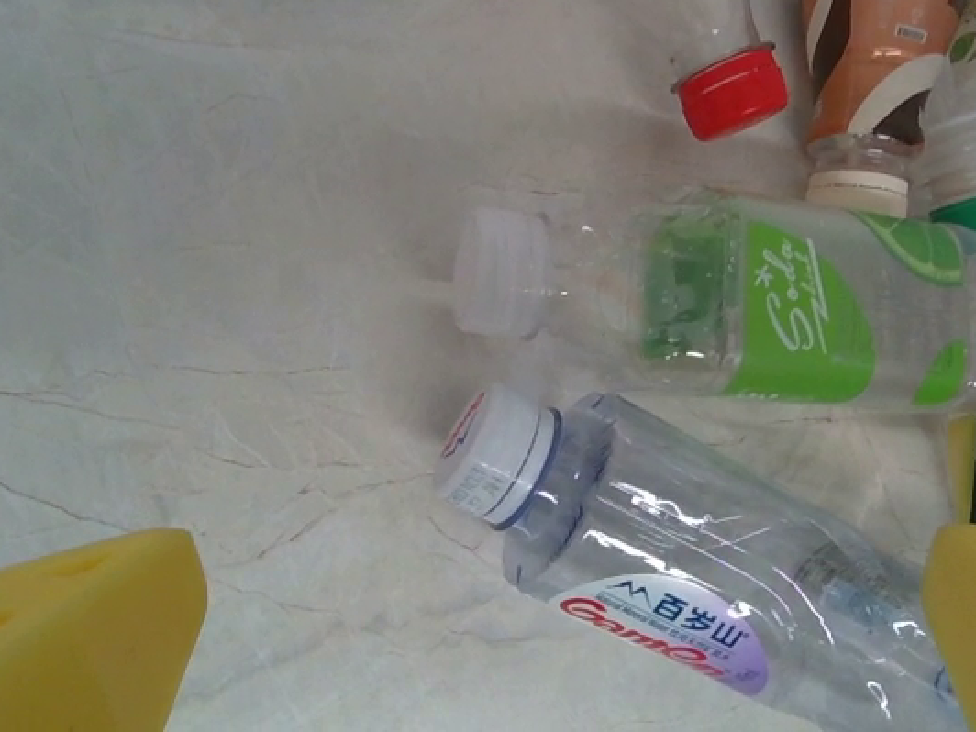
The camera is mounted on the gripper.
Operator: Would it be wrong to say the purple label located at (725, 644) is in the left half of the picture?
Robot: yes
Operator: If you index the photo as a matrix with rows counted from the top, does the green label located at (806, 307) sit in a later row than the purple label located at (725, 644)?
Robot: no
